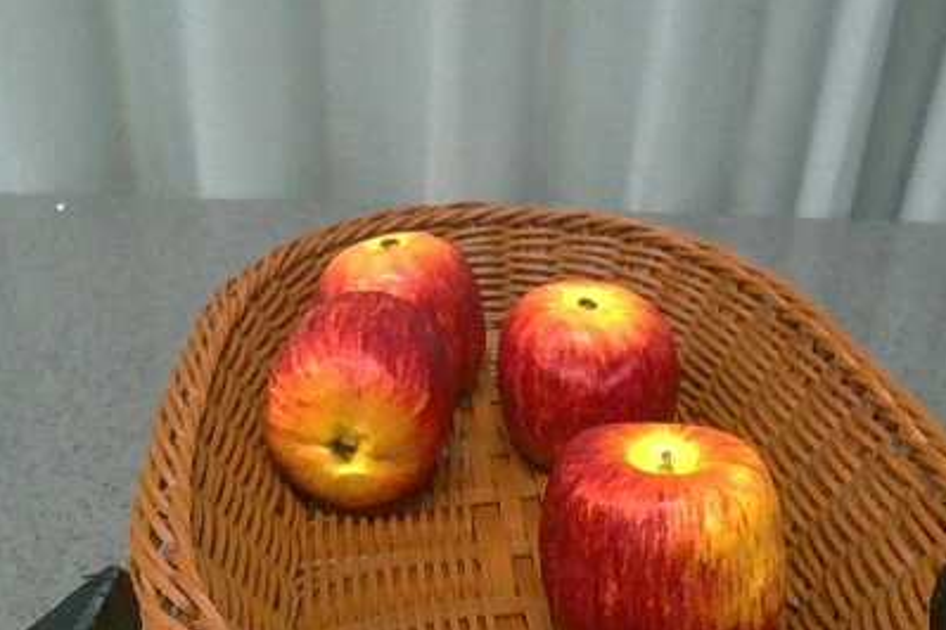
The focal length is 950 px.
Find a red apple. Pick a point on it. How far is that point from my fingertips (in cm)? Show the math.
Where the fingertips would meet: pixel (515, 582), depth ≈ 10.2 cm
Red apple: pixel (662, 560), depth ≈ 23.7 cm
Ahead = object depth − fingertip depth = 23.7 − 10.2 = 13.5 cm
Right of the fingertips ≈ 4.9 cm
Down from the fingertips ≈ 2.3 cm
Straight-line distance = √(ahead² + right² + down²) = √(13.5² + 4.9² + 2.3²) = 14.5 cm
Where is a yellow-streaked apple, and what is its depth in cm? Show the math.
Pixel: (363, 375)
Edge pixels: (329, 500), (391, 294)
Size in pixels = √((391 − 329)² + (500 − 294)²) = 215 px
Actual size ≈ 7.6 cm
Depth = focal length × actual size ÷ size in pixels = 950 × 7.6 ÷ 215 = 33.6 cm
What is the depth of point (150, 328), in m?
0.491
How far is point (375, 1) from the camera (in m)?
0.634
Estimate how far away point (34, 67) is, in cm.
64.5
